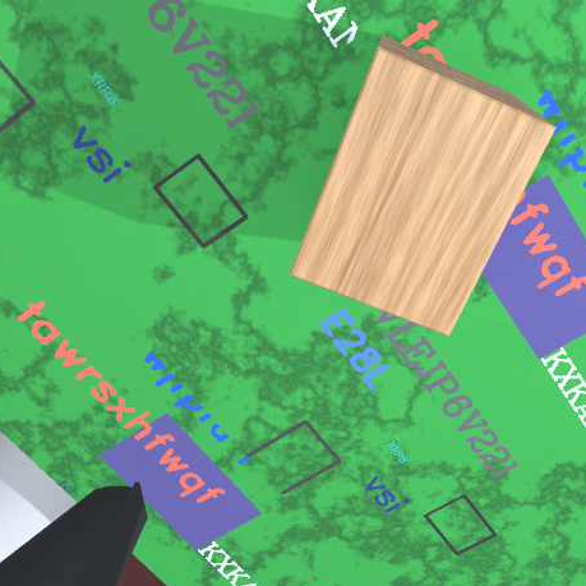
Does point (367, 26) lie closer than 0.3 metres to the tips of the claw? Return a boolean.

true

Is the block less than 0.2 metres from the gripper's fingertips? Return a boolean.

true

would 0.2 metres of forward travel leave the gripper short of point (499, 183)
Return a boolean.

false

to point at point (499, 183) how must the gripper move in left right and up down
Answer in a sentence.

For a straight-on approach to point (499, 183), shift the end effector 0.017 metres right and 0.015 metres up.

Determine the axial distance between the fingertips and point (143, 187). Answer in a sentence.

Looking down the gripper's axis, the fingertips are behind point (143, 187) by 0.175 metres.

